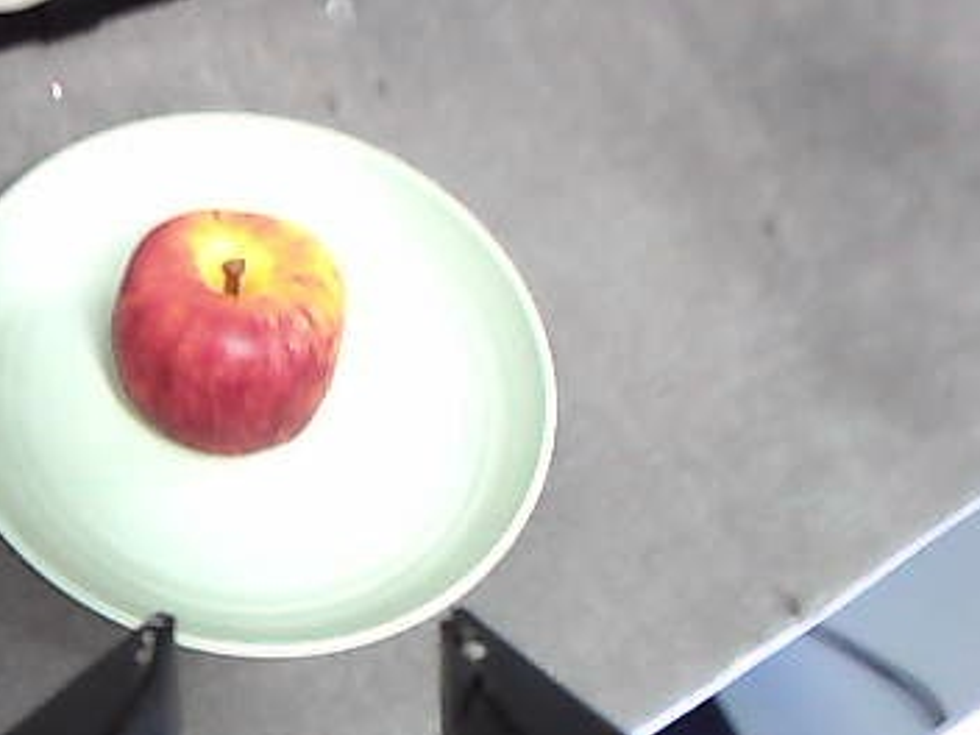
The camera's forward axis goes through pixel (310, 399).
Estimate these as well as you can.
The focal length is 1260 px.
Could you work out the 3D offset from the gripper's fingertips to the red apple? Three numbers please, in mm, along the camera axes: x right, y down, z forward.
(-23, -55, 224)

